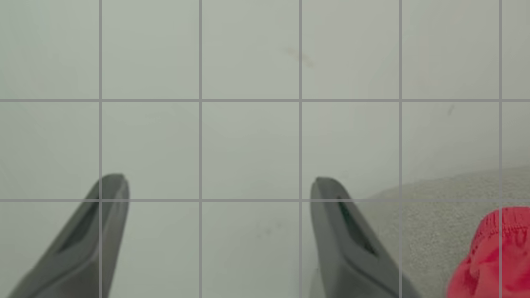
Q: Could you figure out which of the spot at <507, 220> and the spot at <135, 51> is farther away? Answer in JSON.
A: {"answer": "spot at <135, 51>"}
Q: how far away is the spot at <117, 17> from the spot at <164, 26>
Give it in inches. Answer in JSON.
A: {"answer_in": 2.1}
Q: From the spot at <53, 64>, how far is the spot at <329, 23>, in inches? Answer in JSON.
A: {"answer_in": 12.5}
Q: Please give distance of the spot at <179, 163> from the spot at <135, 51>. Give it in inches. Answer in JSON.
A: {"answer_in": 5.8}
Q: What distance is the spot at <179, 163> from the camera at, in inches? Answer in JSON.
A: {"answer_in": 22.8}
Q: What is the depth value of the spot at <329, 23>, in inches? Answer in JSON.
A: {"answer_in": 20.1}
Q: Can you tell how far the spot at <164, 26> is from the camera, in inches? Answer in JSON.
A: {"answer_in": 20.0}
